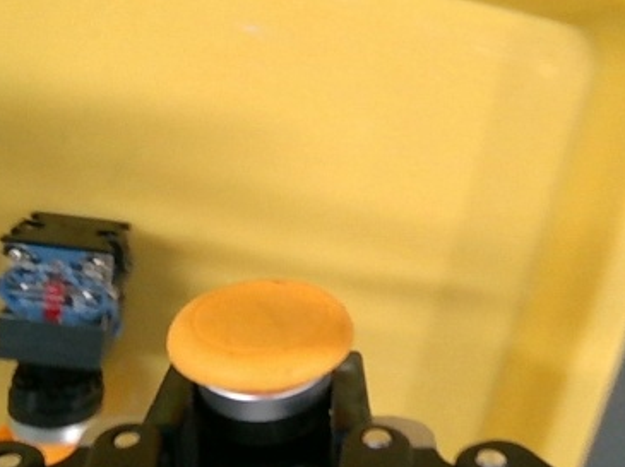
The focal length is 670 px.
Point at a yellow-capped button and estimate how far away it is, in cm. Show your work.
Position in the image: (261, 337)
Edges: (166, 337), (353, 337)
Apparent size = 353 − 166 = 187 px
True size ≈ 3.9 cm
Distance from the camera = focal length × true size / apparent size = 670 × 3.9 / 187 = 14.0 cm
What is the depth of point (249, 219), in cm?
22.3
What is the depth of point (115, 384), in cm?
23.5
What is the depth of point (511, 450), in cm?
11.1
